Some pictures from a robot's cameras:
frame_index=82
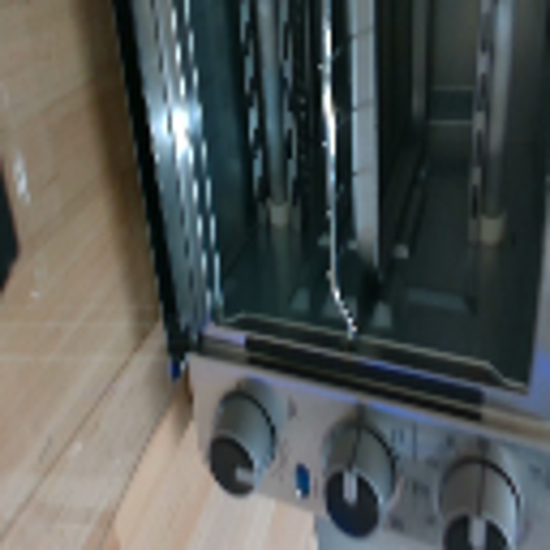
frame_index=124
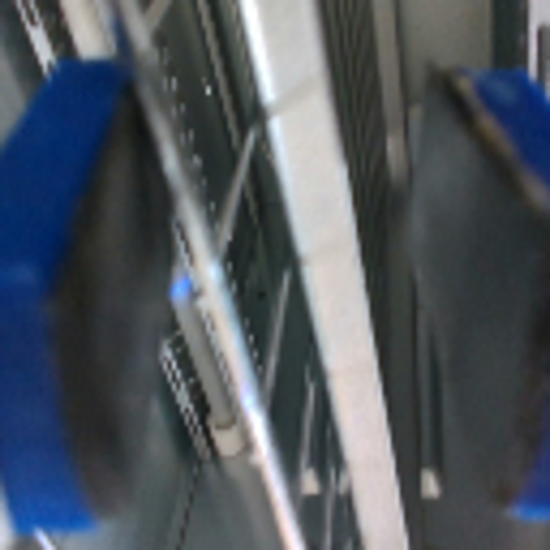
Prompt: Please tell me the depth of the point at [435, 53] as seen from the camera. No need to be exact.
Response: About 287 mm

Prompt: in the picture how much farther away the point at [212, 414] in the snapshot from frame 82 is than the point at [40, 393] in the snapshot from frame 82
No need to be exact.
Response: About 96 mm

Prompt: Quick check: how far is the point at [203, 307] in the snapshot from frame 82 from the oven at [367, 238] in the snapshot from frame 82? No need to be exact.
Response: About 92 mm

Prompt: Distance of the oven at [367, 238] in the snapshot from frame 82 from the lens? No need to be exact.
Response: About 275 mm

